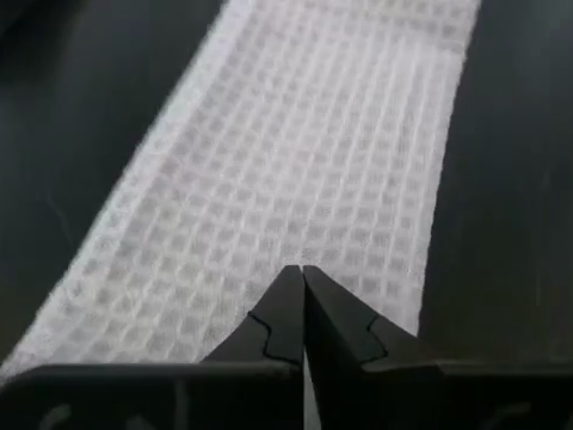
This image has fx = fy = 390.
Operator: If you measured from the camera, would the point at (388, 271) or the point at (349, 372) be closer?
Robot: The point at (349, 372).
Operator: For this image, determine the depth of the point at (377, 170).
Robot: 14.2 cm.
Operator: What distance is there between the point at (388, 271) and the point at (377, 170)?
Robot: 3.8 cm.
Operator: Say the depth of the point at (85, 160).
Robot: 14.8 cm.
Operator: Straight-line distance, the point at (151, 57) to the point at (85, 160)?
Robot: 6.2 cm.
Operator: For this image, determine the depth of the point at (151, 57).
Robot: 17.8 cm.
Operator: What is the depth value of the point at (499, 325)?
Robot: 12.9 cm.
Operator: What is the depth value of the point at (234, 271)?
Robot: 11.9 cm.
